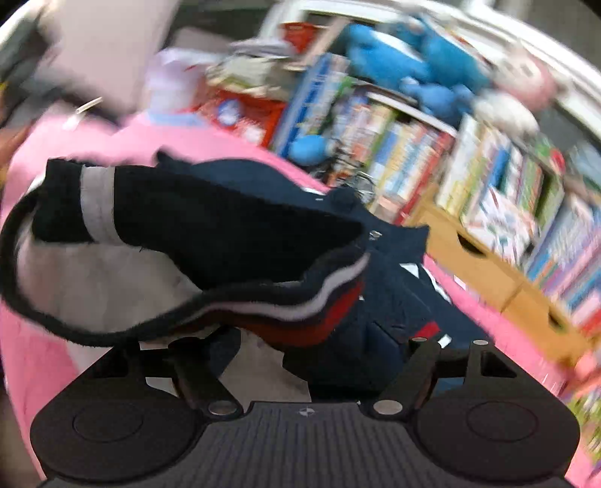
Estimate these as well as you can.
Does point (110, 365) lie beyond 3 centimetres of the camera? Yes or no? yes
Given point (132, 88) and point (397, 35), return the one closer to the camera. point (397, 35)
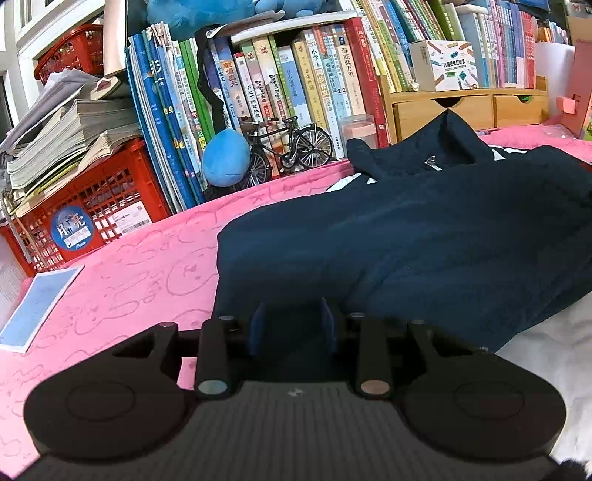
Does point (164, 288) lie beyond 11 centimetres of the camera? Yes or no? yes
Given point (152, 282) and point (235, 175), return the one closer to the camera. point (152, 282)
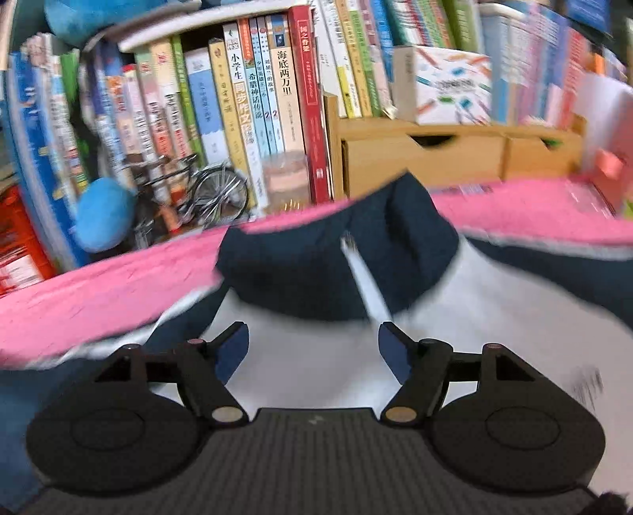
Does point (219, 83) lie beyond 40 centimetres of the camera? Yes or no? no
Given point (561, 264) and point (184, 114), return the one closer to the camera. point (561, 264)
